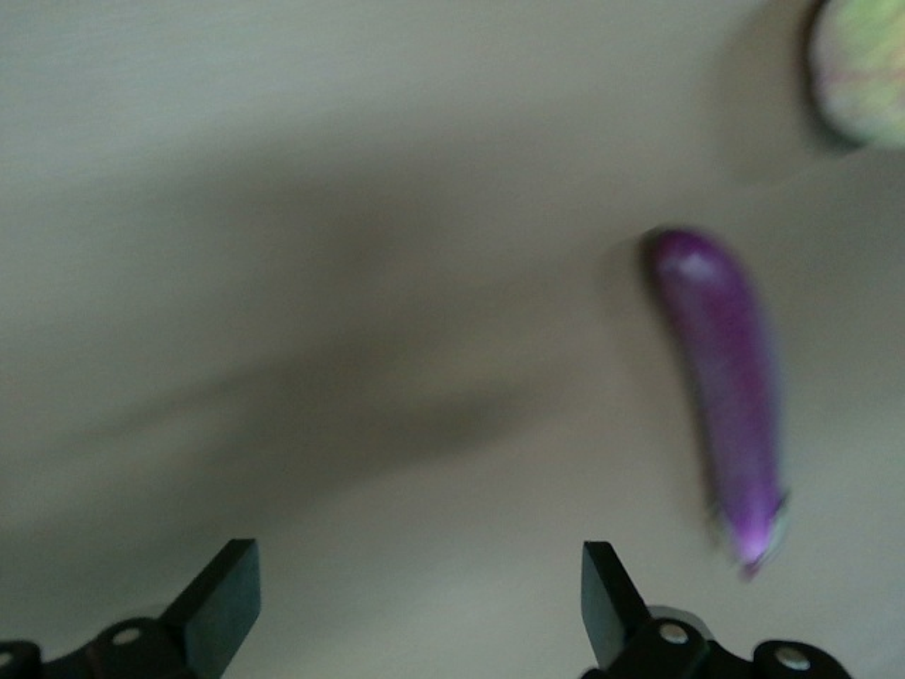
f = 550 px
[request] How far is the fingertip position from the long purple eggplant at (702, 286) (centimetres)?
[reply] 16 cm
